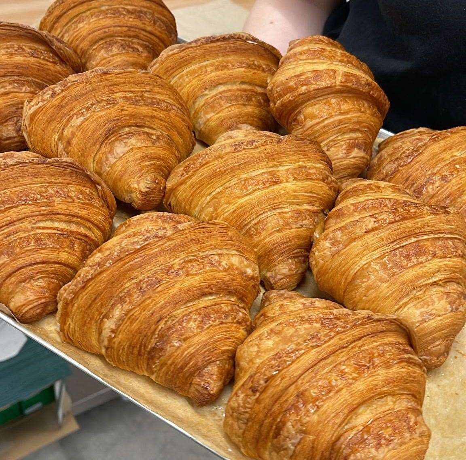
(1) What's the camera depth reading for the golden brown croissant @ (166,302)? Roughly is fine. Spell it out.
Solution: five hundred five millimetres
(2) Is the golden brown croissant @ (166,302) small enough across to fit a 200 millimetres opening? True or false?
Solution: true
